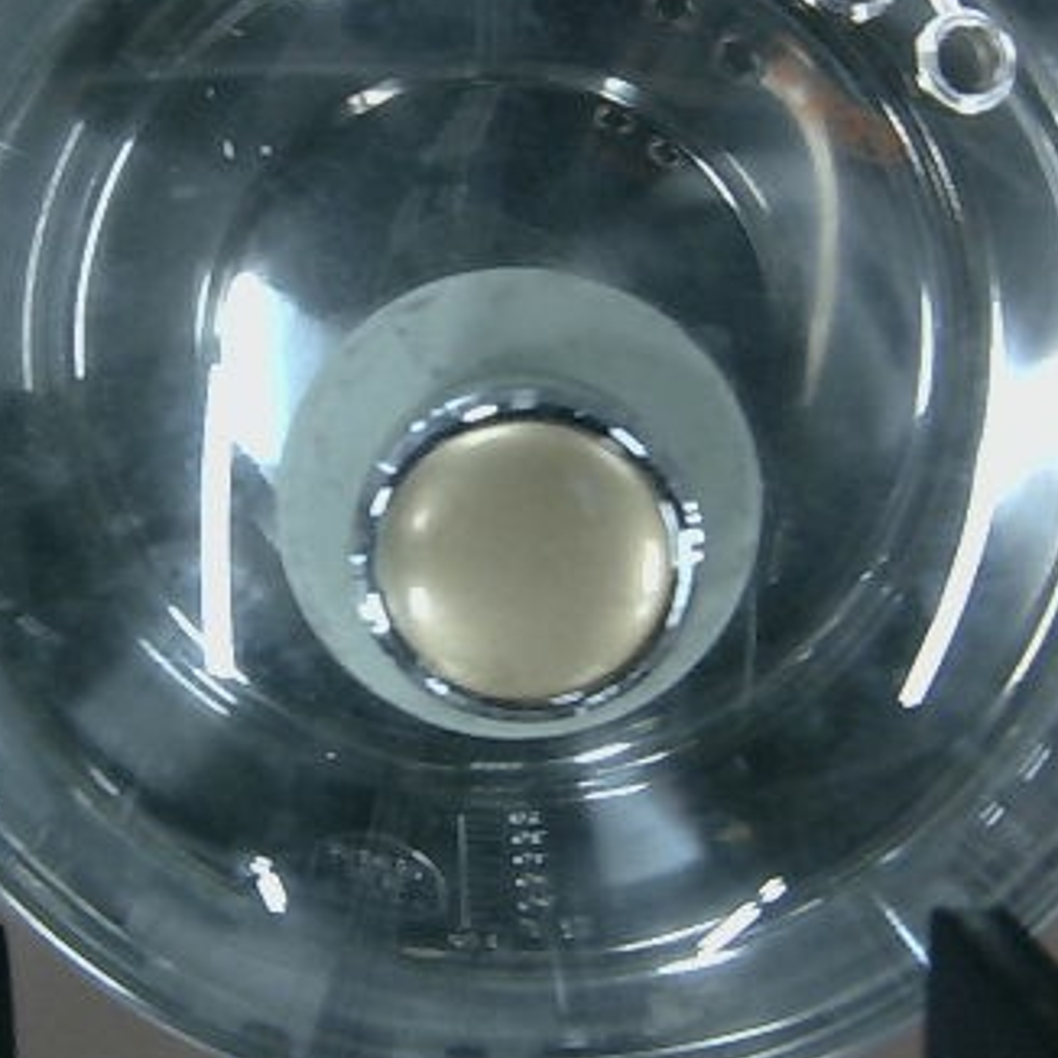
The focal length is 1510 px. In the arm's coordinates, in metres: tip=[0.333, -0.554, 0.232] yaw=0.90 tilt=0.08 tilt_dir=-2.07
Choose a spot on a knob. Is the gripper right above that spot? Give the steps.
Knob: at (520, 572)
Where the gripper would land: (463, 517)
Error right in the image ~ 0.009 m
Error up in the image ~ 0.032 m, after correcting for the viewing angle (in raw pixels, the point is below the landing spot)
Image right, in the arm's axes = (cos(yaw), sin(yaw)) = (cos(0.90), sin(0.90)) = (0.622, 0.783)
Image up, in the arm's axes = (-sin(yaw), cos(yaw)) = (-0.783, 0.622)
Move = error right * image right + error up * image up = 0.009 * (0.622, 0.783) + 0.032 * (-0.783, 0.622) = (-0.019, 0.027) m
Target = tip + move = (0.333, -0.554) + (-0.019, 0.027) = (0.314, -0.527) m
Length of the move = sqrt((-0.019)**2 + 0.027**2) = 0.033 m
Lined up (within 0.02 m)? 0.033 >= 0.02, so no
